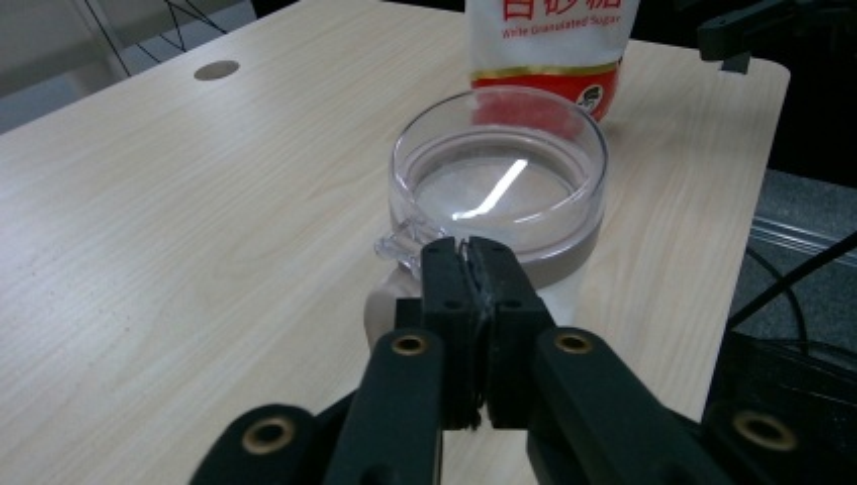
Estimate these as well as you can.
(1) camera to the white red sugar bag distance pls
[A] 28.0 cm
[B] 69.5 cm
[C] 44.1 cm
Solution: [A] 28.0 cm
